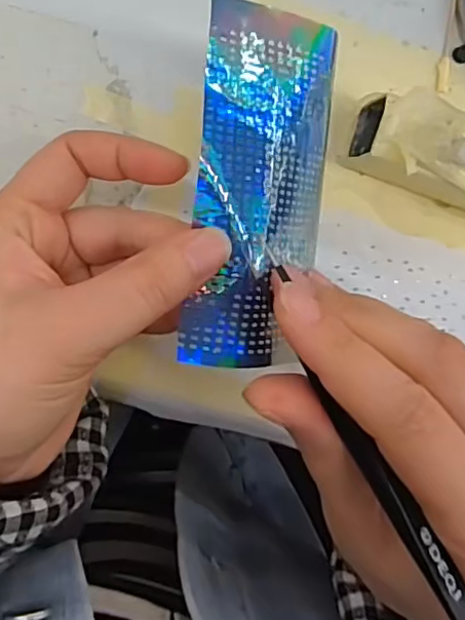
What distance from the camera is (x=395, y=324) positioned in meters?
0.18

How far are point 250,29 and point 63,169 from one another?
8.0cm

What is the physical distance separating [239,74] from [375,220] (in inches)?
5.01

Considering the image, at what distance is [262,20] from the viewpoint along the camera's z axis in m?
0.19

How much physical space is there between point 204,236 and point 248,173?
2.7 centimetres

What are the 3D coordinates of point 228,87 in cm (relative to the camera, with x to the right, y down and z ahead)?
(-0.1, -7.4, 18.3)

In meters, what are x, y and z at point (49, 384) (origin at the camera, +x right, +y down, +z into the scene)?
(-0.053, 0.020, 0.173)

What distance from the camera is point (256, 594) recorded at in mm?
288

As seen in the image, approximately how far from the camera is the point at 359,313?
7.14 inches

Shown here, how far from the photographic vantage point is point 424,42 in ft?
0.94

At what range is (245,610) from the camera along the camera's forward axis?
27.4 cm

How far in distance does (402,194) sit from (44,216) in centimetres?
17.8

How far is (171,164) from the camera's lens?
0.629 feet

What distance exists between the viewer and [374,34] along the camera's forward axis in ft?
0.92

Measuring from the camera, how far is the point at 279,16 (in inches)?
7.49

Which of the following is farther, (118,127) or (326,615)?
(326,615)

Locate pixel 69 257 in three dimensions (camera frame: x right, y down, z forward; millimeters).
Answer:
(-58, -20, 201)

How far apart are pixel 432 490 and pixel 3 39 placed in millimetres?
233

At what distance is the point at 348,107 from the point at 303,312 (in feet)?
0.49
